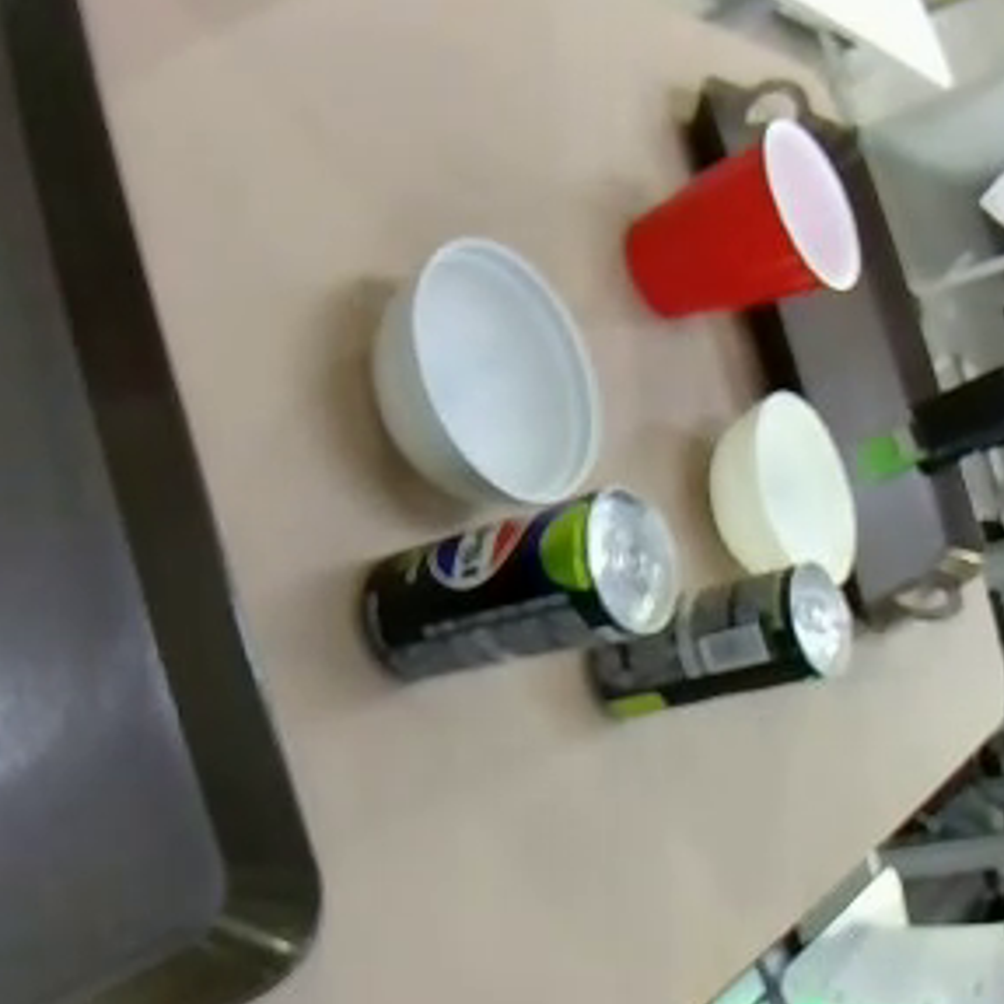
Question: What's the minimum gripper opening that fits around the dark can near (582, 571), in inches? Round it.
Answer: 2 inches.

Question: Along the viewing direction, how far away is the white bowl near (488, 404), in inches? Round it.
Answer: 22 inches.

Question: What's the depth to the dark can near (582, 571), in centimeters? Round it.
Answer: 44 centimeters.

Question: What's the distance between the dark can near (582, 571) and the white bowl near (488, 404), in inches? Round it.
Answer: 6 inches.

